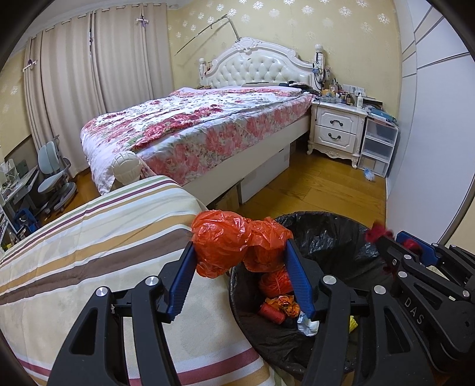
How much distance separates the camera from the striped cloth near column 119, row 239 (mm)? The depth is 198 mm.
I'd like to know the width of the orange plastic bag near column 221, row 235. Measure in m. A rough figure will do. Maybe 0.03 m.
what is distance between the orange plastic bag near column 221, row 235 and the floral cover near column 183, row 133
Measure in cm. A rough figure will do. Somewhere around 61 cm.
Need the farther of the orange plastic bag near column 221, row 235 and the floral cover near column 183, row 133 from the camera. The floral cover is further away.
